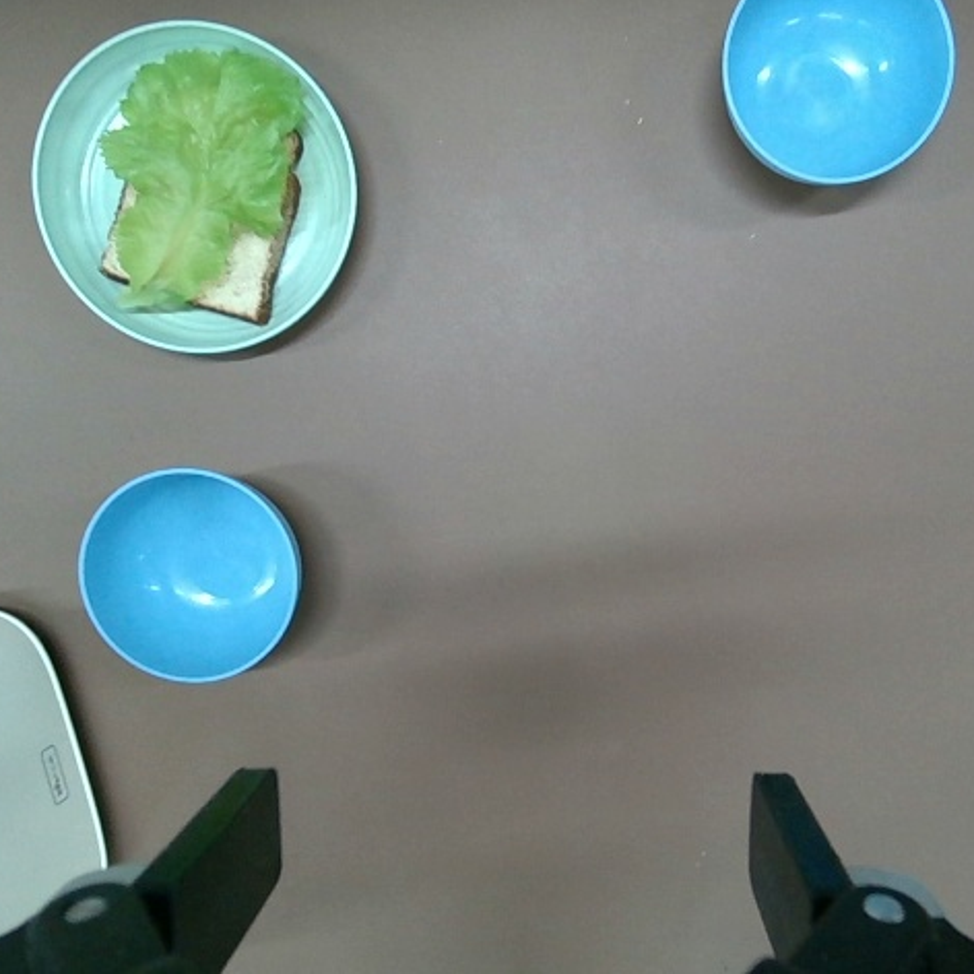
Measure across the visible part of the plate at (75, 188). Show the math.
Physical span ~ 19.5 cm
Edges: (31, 187), (355, 187)
Span in pixels = 355 - 31 = 324 px
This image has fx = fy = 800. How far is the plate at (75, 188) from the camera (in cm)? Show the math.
Depth = focal length * physical span / span in pixels = 800 * 19.5 / 324 = 48.1 cm
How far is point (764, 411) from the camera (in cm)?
52.7
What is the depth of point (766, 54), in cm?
48.9
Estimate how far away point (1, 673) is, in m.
0.496
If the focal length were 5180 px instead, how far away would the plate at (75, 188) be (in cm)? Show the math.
Depth = focal length * physical span / span in pixels = 5180 * 19.5 / 324 = 311.8 cm
